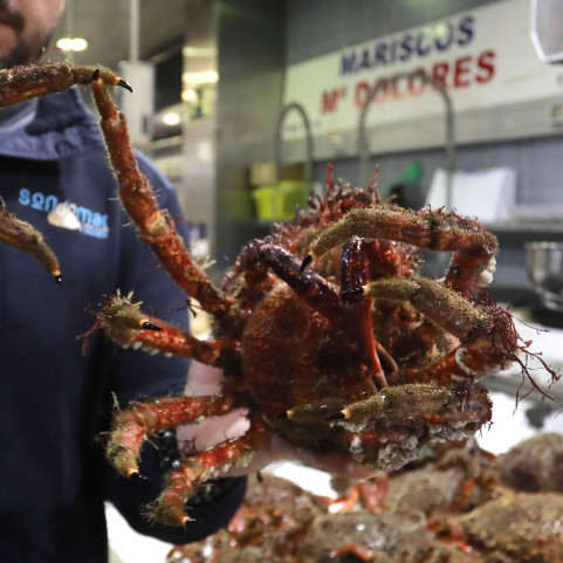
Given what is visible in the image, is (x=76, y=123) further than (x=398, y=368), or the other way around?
(x=76, y=123)

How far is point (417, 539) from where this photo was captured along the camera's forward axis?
1528 mm

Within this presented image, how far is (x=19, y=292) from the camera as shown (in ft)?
3.99

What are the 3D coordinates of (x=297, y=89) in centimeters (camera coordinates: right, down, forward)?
(10, -126, 515)

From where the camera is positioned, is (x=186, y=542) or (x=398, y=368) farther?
(x=186, y=542)

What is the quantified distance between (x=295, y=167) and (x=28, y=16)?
11.5 ft

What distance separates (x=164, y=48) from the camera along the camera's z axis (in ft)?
11.8

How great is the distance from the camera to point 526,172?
3.95 meters

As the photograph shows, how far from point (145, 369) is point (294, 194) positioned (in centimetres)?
198

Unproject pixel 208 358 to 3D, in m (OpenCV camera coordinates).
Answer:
(-0.09, 0.09, 0.96)

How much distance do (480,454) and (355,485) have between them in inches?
14.8

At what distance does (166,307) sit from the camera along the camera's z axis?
4.45 feet

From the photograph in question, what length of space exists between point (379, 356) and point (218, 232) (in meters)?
4.11

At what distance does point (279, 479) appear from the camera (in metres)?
1.92

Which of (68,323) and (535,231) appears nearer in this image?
(68,323)

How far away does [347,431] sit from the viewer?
0.87m

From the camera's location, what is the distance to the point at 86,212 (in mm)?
1273

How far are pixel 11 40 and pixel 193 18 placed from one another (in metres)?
3.54

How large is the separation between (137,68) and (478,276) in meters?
1.79

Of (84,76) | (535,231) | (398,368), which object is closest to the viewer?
(84,76)

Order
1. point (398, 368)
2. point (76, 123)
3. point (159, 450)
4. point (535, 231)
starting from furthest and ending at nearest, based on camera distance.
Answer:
point (535, 231) → point (76, 123) → point (159, 450) → point (398, 368)

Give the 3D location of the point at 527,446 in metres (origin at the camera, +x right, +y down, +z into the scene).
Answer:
(0.58, 0.39, 1.98)

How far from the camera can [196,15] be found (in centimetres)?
458
